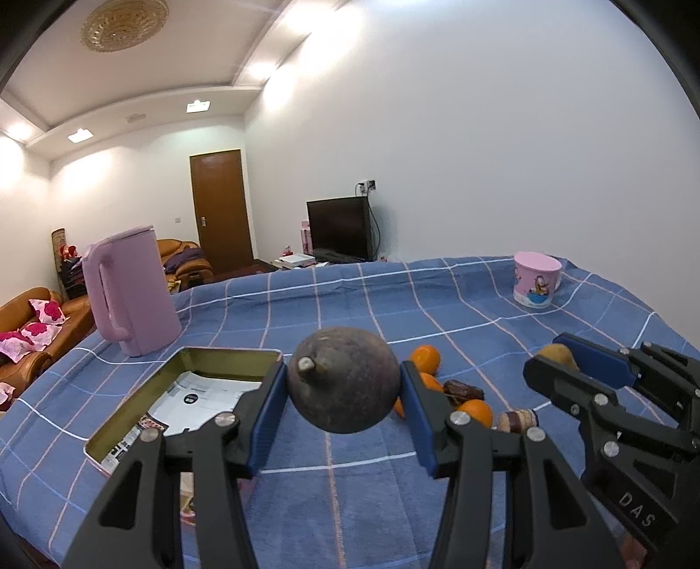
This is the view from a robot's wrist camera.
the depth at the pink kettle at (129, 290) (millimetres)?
It's roughly 337 millimetres from the lens.
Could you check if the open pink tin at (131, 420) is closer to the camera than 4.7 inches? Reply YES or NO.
NO
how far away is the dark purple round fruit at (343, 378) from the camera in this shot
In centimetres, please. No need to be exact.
Approximately 9 centimetres.
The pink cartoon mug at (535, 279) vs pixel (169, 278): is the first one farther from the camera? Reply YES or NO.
NO
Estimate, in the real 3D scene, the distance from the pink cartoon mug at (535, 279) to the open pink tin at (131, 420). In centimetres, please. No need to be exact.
Around 61 centimetres.
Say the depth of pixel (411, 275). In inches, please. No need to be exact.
19 inches or so.
